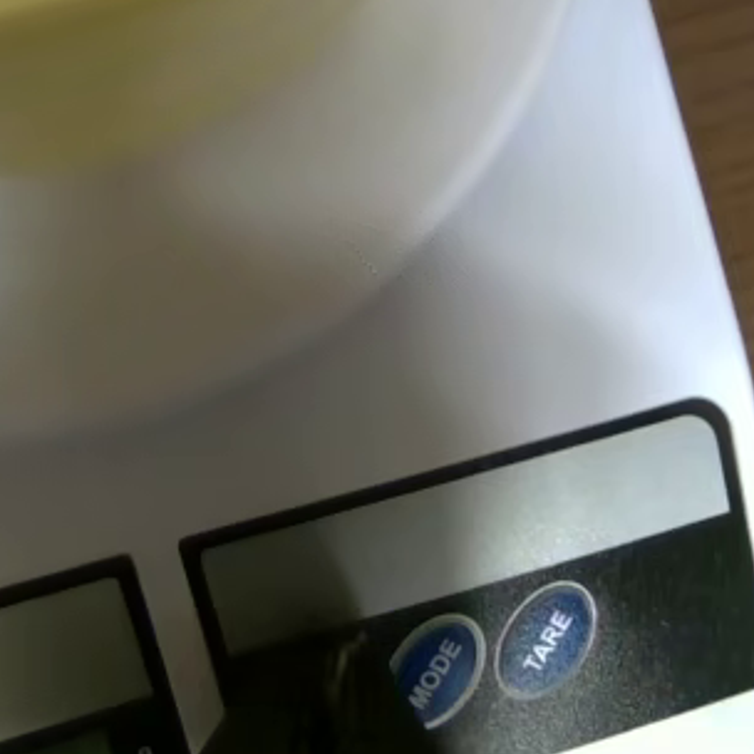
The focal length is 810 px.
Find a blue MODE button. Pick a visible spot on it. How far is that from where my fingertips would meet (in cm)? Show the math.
Where the fingertips would meet: at (313, 705), depth ≈ 9.5 cm
Blue MODE button: at (440, 658), depth ≈ 9.6 cm
Ahead = object depth - fingertip depth = 9.6 - 9.5 = 0.1 cm
Right of the fingertips ≈ 1.5 cm
Down from the fingertips ≈ -0.5 cm
Distance = √(ahead² + right² + down²) = √(0.1² + 1.5² + (-0.5)²) = 1.6 cm
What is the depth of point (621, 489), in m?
0.098
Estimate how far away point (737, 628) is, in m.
0.101
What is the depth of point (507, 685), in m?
0.098
